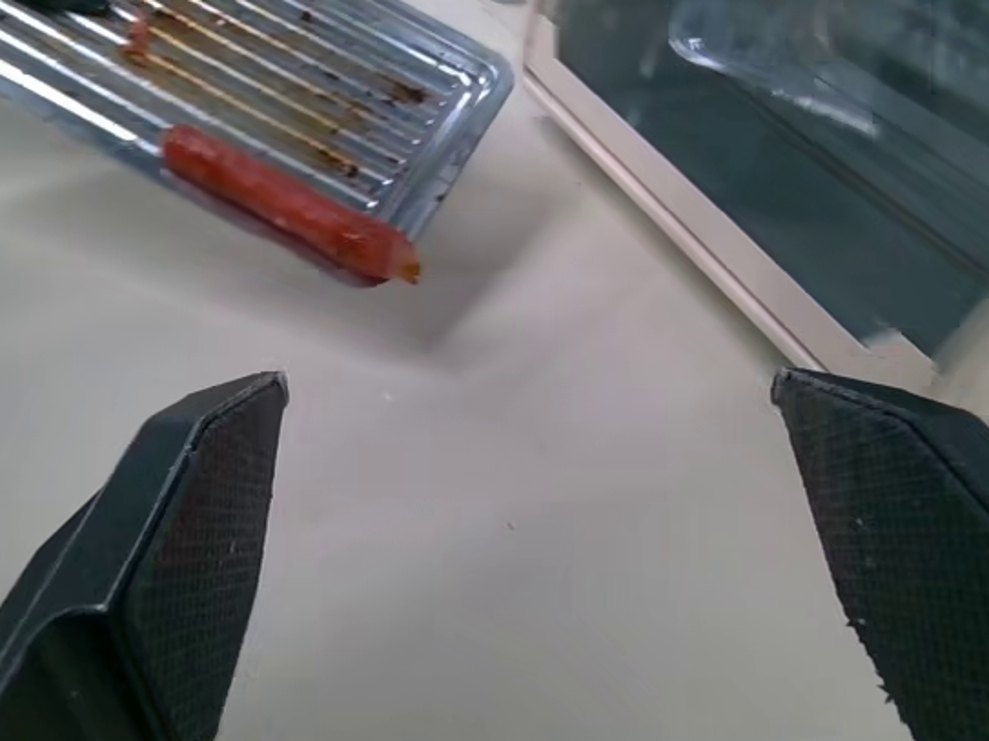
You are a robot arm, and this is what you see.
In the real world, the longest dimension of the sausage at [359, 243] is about 10.3 cm.
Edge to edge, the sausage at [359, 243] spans 1.8 cm.
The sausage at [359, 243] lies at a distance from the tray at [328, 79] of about 9.7 cm.
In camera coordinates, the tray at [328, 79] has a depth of 30.6 cm.
